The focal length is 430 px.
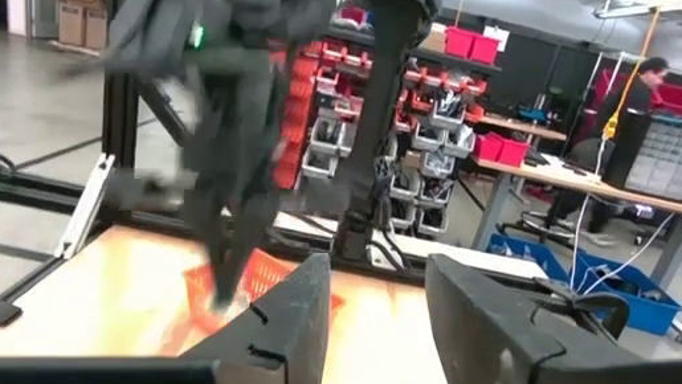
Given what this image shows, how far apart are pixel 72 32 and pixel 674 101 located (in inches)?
244.94

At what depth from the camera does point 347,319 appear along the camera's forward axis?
1.769 ft

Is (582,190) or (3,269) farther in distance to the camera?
(582,190)

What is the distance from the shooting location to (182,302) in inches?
19.58

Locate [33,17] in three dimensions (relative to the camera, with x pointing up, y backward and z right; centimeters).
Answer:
(206.1, -500.9, -364.2)

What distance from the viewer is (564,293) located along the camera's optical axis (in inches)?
27.08

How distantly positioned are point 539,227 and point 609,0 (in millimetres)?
2725

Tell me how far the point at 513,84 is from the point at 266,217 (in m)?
4.510

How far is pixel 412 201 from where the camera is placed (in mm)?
2251

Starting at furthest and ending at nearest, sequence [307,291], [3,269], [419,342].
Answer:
[3,269], [419,342], [307,291]

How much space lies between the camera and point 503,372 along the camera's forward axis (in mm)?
67

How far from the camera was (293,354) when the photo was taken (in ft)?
0.201

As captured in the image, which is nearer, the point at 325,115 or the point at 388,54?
the point at 388,54

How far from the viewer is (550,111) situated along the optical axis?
4.221 metres

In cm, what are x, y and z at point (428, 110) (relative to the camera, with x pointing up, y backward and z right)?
(39.9, -212.4, 42.8)

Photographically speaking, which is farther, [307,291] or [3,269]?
[3,269]

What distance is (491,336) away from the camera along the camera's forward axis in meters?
0.070

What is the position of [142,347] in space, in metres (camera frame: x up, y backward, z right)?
(-0.154, -0.418, -0.197)

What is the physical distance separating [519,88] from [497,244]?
2.213 metres

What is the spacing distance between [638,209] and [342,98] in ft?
11.244

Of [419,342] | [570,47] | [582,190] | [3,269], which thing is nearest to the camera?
[419,342]

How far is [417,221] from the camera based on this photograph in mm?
2324

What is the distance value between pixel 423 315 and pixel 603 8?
501.1 centimetres
